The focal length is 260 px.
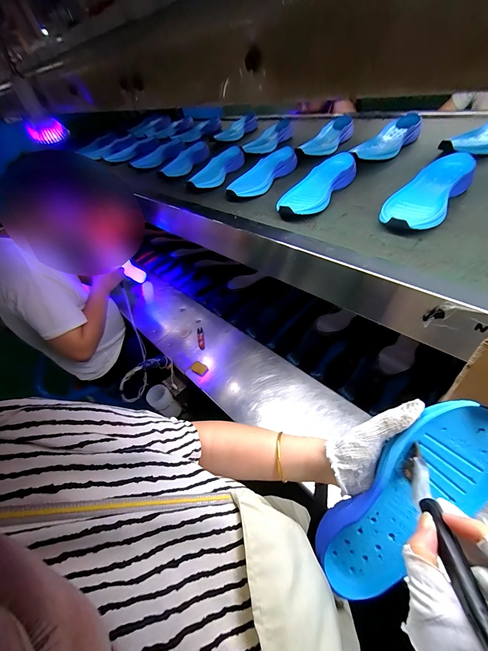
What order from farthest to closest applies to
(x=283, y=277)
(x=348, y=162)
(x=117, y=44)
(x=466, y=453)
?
(x=283, y=277)
(x=348, y=162)
(x=117, y=44)
(x=466, y=453)

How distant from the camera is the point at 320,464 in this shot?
317mm

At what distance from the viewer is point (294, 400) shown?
0.723 meters

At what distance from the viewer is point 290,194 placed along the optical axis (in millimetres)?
583

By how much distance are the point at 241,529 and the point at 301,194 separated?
1.959 ft

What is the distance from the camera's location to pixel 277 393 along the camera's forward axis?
75.0 cm

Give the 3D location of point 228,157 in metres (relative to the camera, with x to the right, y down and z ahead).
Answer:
(-0.049, -0.518, 0.806)

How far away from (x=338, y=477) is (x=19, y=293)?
3.027 ft

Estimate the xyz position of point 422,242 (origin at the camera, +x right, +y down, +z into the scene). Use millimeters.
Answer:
(288, -134, 420)

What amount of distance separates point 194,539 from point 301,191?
2.056 feet

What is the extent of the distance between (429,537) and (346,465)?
0.096 m

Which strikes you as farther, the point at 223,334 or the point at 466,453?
the point at 223,334

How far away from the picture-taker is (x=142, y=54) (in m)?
0.317

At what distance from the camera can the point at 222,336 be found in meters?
0.954

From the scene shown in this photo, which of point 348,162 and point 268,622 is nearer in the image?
point 268,622

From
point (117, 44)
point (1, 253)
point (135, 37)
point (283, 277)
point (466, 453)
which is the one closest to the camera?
point (466, 453)

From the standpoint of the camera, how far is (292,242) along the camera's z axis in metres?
0.480

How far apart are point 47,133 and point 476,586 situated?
103.2 centimetres

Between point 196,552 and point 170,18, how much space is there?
1.620 ft

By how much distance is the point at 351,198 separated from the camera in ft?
1.827

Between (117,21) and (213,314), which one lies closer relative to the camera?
(117,21)

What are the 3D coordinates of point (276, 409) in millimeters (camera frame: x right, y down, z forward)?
(90, 233, 723)

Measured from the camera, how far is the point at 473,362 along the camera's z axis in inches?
14.02
